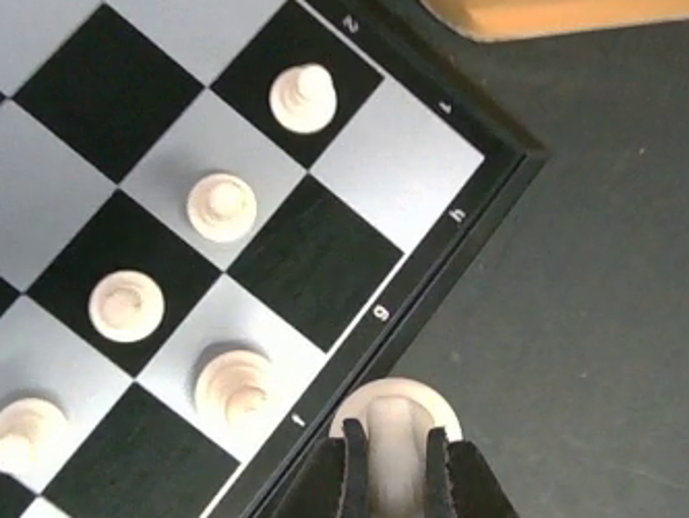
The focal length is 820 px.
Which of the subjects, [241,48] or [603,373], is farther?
[603,373]

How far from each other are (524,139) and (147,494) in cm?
12.5

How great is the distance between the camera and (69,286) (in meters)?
0.188

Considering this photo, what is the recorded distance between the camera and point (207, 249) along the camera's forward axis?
7.62 inches

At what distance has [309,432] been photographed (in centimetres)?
19.7

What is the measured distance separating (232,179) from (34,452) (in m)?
0.073

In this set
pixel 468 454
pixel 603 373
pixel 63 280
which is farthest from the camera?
pixel 603 373

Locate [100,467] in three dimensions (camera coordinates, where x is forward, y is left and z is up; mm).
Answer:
(188, 54, -46)

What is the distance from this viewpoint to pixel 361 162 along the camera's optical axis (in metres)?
0.201

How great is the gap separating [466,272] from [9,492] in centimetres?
12.2

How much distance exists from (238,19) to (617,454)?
0.156 meters

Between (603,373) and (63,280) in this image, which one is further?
(603,373)

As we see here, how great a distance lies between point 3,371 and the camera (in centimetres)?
18.5

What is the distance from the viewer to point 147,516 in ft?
0.622

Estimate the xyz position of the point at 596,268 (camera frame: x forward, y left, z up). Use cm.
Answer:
(22.9, -7.2, -0.3)

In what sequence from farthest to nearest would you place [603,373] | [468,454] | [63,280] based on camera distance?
[603,373], [63,280], [468,454]

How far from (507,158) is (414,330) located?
5.0 cm

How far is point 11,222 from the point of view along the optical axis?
0.186m

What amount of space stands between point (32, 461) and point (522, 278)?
0.130 meters

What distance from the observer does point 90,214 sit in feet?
0.619

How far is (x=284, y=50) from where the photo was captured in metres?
0.198

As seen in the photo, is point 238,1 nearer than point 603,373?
Yes

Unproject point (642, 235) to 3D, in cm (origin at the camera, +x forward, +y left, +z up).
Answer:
(23.2, -8.7, 0.7)
